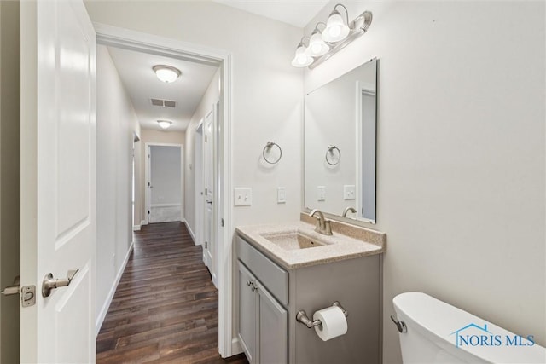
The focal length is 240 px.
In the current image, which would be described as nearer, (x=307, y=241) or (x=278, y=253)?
(x=278, y=253)

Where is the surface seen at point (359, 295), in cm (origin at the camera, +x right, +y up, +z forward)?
(43, -57, 119)

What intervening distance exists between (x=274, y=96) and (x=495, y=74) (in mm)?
1250

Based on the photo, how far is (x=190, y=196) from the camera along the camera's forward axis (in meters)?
5.07

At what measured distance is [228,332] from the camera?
1.65 meters

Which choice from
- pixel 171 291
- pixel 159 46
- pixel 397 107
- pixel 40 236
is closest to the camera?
pixel 40 236

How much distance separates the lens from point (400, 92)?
3.83 feet

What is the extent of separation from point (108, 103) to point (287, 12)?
184 cm

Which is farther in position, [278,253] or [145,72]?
[145,72]

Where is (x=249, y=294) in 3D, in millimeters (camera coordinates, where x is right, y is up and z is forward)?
(-145, -694, 1466)

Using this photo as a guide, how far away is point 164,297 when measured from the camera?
244cm

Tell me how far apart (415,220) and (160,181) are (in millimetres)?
8419

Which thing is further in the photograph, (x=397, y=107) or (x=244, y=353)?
(x=244, y=353)

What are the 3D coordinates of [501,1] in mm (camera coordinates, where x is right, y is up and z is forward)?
(781, 619, 814)

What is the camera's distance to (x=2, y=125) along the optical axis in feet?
2.51

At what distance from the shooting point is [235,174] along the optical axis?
1657 millimetres

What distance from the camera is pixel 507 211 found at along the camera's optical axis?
0.80 meters

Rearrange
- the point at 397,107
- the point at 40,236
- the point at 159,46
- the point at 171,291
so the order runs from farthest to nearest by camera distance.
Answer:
the point at 171,291 → the point at 159,46 → the point at 397,107 → the point at 40,236

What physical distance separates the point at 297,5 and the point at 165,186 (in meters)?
7.83

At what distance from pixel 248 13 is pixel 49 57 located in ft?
4.44

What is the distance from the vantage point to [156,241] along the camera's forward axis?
14.4ft

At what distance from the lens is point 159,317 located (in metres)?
2.11

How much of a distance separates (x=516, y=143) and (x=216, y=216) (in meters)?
2.30
